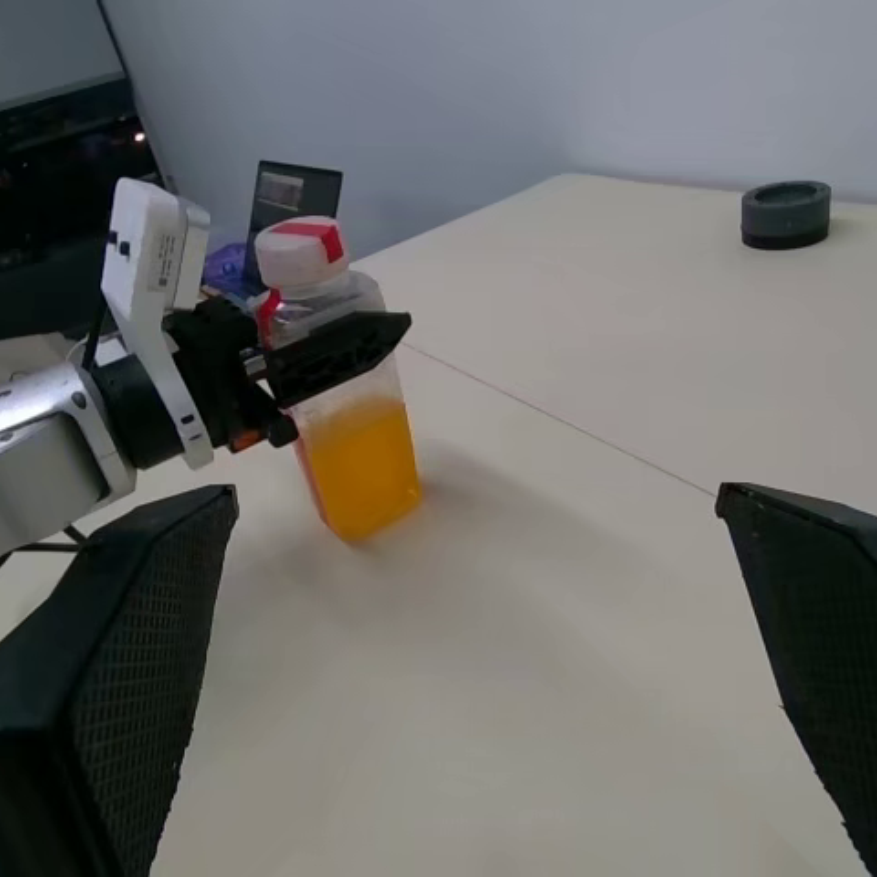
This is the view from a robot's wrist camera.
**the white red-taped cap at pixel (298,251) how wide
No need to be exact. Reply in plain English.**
The white red-taped cap at pixel (298,251): about 0.04 meters.

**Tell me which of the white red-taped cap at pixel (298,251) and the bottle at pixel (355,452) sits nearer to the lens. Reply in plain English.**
The closer one is the white red-taped cap.

